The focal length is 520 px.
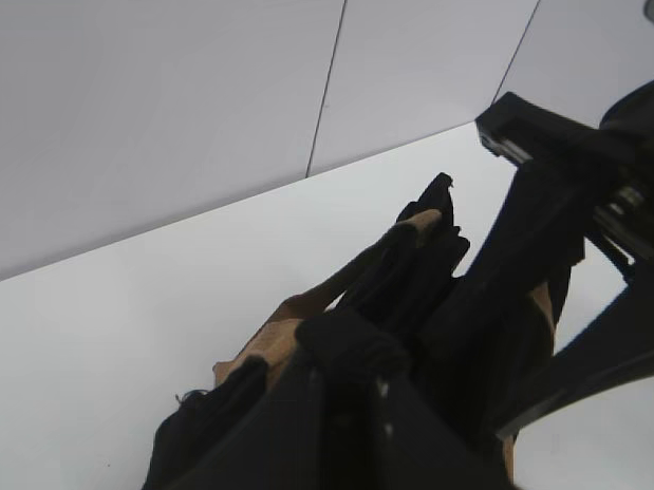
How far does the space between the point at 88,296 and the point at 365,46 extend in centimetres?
36.0

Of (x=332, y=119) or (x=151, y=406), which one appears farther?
(x=332, y=119)

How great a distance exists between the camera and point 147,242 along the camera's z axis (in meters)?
0.480

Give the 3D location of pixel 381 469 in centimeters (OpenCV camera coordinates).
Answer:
(0.7, 2.9, 6.8)

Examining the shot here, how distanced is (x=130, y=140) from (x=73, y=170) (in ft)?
0.162

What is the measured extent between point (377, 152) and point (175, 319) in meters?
0.364

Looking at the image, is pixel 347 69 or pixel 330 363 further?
pixel 347 69

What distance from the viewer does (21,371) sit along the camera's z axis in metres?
0.370

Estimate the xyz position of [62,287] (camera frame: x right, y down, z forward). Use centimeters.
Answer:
(-21.4, 3.5, 42.8)

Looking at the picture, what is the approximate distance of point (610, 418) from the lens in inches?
16.93

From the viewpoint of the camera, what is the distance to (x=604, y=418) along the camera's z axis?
0.429 metres

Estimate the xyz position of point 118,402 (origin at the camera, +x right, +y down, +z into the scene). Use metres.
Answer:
(-0.145, 0.110, 0.368)

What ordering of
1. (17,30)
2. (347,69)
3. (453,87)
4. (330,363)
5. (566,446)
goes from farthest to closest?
(453,87), (347,69), (566,446), (17,30), (330,363)

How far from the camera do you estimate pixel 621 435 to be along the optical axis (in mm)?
420

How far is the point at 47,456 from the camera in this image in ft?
1.097

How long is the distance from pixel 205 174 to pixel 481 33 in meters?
0.408

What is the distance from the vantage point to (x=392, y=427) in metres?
0.080

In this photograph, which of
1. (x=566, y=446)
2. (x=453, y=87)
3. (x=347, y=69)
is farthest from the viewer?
(x=453, y=87)

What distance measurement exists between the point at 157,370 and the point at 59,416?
0.068 m

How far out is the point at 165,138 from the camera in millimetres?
451

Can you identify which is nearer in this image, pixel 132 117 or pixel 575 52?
pixel 132 117

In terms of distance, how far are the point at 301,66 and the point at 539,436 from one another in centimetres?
38.5

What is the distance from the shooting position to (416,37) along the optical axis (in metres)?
0.585
